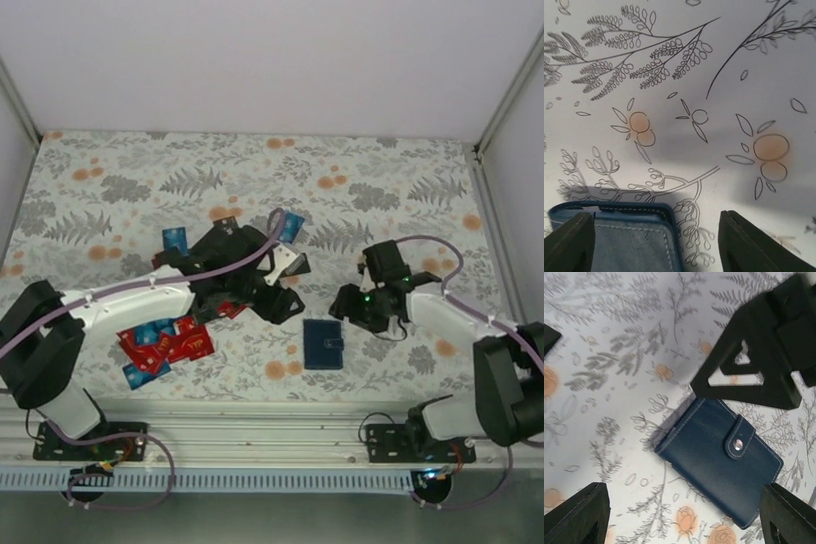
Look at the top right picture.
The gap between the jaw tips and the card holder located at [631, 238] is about 3.5 cm.
